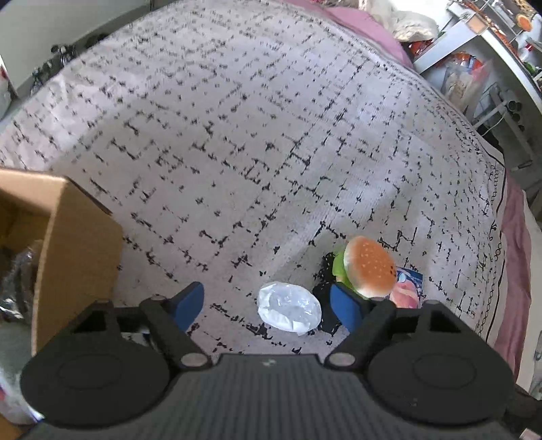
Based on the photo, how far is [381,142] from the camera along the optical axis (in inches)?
11.11

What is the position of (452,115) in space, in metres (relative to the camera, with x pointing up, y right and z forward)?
(0.222, 0.366, 0.369)

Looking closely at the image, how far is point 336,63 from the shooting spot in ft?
1.086

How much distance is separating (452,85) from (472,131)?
1.277ft

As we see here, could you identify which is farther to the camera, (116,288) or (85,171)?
(85,171)

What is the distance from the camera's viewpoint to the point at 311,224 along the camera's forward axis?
0.220 m

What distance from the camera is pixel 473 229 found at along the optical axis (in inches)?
11.21

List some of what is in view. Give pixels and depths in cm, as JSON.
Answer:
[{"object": "open cardboard box", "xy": [71, 244], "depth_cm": 10.3}, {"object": "patterned bedspread", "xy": [237, 135], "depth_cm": 23.9}, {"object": "plush hamburger", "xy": [369, 266], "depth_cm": 16.9}, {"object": "blue tissue pack", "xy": [407, 288], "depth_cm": 19.5}]

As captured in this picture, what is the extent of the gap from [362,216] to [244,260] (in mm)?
122

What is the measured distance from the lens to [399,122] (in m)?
0.310

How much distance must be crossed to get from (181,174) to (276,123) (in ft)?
0.376

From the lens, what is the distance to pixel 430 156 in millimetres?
299

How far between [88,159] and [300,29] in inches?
15.34

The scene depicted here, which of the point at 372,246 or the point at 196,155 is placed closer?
the point at 372,246

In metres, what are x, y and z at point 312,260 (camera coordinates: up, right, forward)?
(-0.029, 0.037, 0.210)

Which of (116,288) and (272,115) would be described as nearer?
(116,288)

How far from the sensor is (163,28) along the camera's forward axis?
0.276 m

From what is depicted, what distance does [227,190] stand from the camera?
0.720 feet
